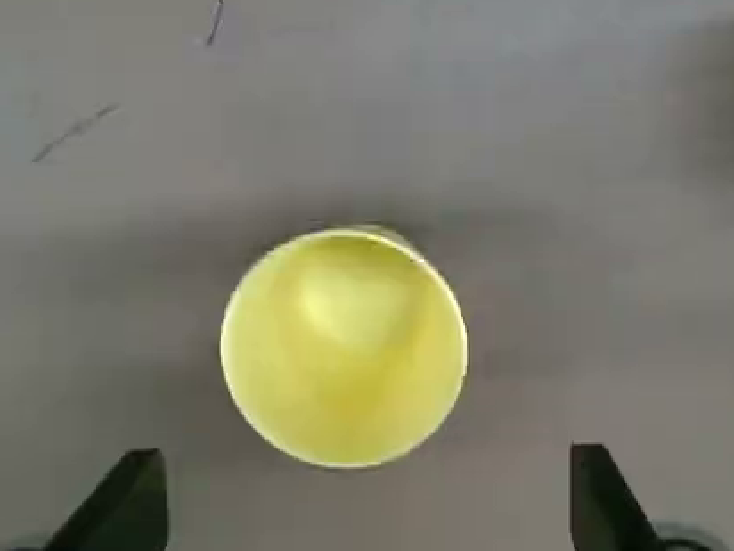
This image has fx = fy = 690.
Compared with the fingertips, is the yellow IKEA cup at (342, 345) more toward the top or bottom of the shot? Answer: top
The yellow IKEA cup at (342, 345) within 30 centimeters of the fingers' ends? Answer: yes
